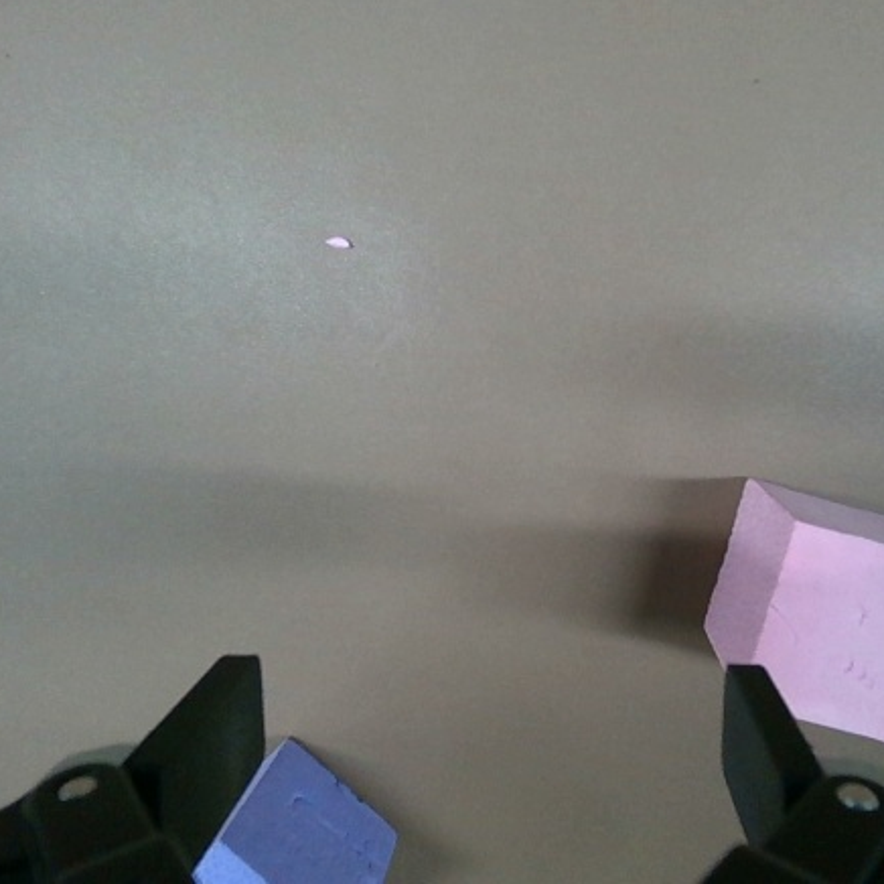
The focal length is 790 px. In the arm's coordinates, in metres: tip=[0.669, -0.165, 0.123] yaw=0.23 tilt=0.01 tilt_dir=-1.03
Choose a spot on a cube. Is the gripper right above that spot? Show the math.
Cube: pixel (297, 828)
Where the gripper would land: (515, 542)
Error right in the picture ≈ -0.076 m
Error up in the picture ≈ -0.092 m
Picture right, in the arm's axes = (cos(yaw), sin(yaw)) = (cos(0.23), sin(0.23)) = (0.974, 0.228)
Picture up, in the arm's axes = (-sin(yaw), cos(yaw)) = (-0.228, 0.974)
Move = error right × picture right + error up × picture up = -0.076 × (0.974, 0.228) + (-0.092) × (-0.228, 0.974) = (-0.053, -0.107) m
Goal = tip + move = (0.669, -0.165) + (-0.053, -0.107) = (0.616, -0.272) m
Length of the move = √((-0.053)² + (-0.107)²) = 0.119 m
Lined up (within 0.02 m)? 0.119 ≥ 0.02, so no
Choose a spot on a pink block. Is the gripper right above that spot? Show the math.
Pink block: pixel (854, 605)
Where the gripper would land: (515, 542)
Error right in the picture ≈ 0.102 m
Error up in the picture ≈ -0.005 m
Picture right, in the arm's axes = (cos(yaw), sin(yaw)) = (cos(0.23), sin(0.23)) = (0.974, 0.228)
Picture up, in the arm's axes = (-sin(yaw), cos(yaw)) = (-0.228, 0.974)
Move = error right × picture right + error up × picture up = 0.102 × (0.974, 0.228) + (-0.005) × (-0.228, 0.974) = (0.100, 0.018) m
Goal = tip + move = (0.669, -0.165) + (0.100, 0.018) = (0.769, -0.147) m
Length of the move = √(0.100² + 0.018²) = 0.102 m
Lined up (within 0.02 m)? 0.102 ≥ 0.02, so no
